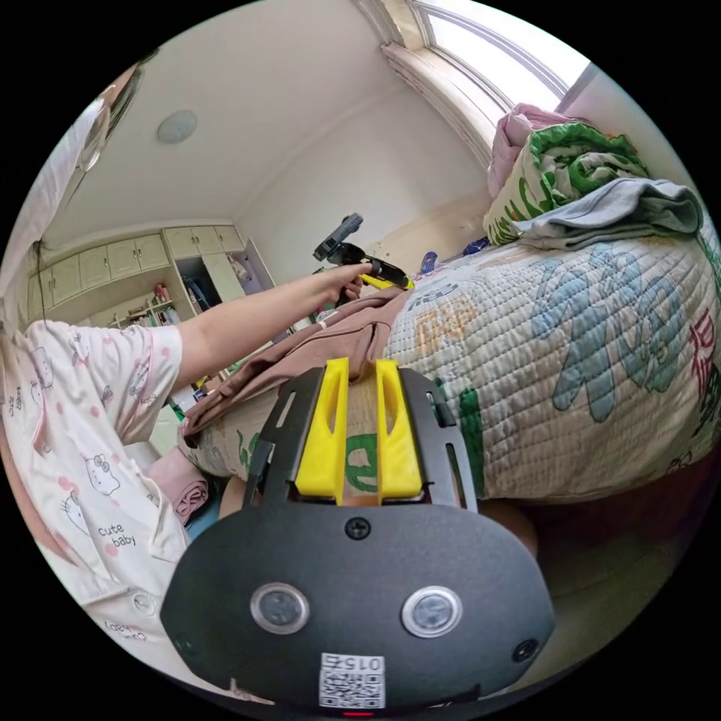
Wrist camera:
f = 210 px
For the point at column 380, row 239 versus the point at column 443, row 211, the deeper object is the point at column 380, row 239.
For the point at column 386, row 246 versus the point at column 271, row 254, the deeper object is the point at column 271, row 254.
For the point at column 504, row 231 versus the point at column 219, row 282, the deeper object is the point at column 219, row 282.
The direct distance between the point at column 504, row 231 and the point at column 282, row 211 works out to 4.04 meters.
The image puts the point at column 282, row 211 at a depth of 3.35 meters.
The vector from the point at column 271, row 254 to the point at column 386, row 246 has a length of 2.39 meters.
Going straight from the point at column 443, row 211 to the point at column 219, row 282 covers 4.14 meters.
